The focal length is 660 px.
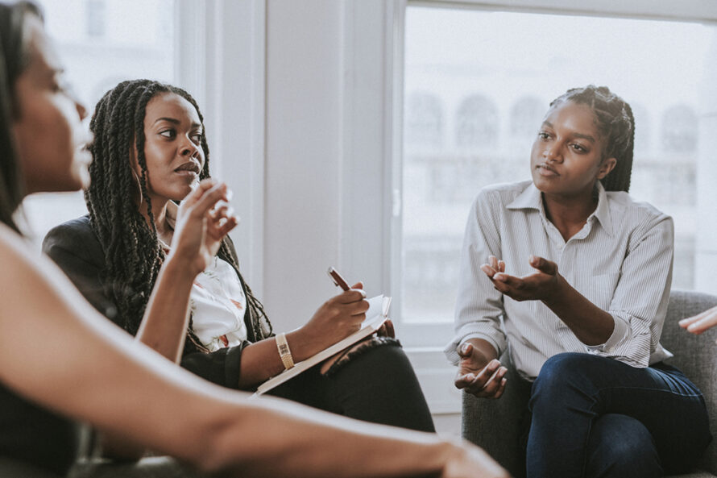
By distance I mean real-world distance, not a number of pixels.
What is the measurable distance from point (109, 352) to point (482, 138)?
2076 mm

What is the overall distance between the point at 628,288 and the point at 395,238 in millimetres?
879

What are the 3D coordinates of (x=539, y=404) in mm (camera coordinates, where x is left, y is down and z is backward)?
(-405, 370, -1480)

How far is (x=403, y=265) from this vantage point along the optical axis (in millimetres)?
2443

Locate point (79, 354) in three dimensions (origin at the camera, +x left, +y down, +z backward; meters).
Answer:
(0.24, 0.10, -0.57)

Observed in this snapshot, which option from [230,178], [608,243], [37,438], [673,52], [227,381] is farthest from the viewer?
[673,52]

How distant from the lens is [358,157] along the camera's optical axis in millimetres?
2209

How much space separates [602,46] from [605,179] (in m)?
0.78

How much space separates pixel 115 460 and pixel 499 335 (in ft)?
3.42

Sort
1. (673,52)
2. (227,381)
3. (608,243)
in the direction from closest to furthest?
(227,381) → (608,243) → (673,52)

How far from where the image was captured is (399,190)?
7.79 ft

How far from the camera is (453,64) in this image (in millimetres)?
2441

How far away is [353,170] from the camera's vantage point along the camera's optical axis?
7.24ft

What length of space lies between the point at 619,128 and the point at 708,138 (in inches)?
38.3

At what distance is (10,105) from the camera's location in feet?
2.32

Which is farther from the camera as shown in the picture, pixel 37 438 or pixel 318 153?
pixel 318 153

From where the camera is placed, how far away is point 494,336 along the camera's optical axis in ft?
5.68

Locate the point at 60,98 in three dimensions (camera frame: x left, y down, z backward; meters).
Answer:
(0.35, -0.16, -0.77)

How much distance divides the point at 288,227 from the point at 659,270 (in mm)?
1127

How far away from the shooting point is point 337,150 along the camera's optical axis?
2213mm

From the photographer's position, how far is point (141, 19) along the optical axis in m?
2.20

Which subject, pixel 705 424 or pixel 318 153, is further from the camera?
pixel 318 153

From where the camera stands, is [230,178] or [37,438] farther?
[230,178]
